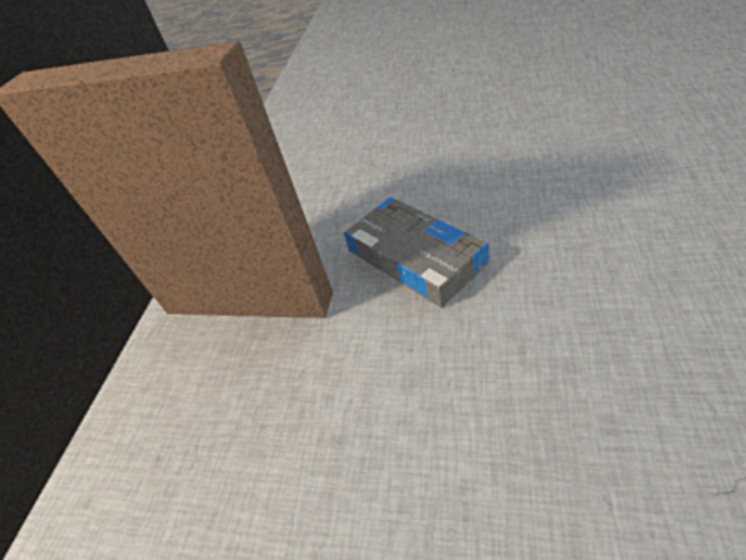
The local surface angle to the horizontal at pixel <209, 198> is 90°.
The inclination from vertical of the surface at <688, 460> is 90°.
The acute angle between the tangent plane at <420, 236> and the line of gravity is 90°.
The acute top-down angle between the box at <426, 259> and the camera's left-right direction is 46°.
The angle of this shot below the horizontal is 46°.
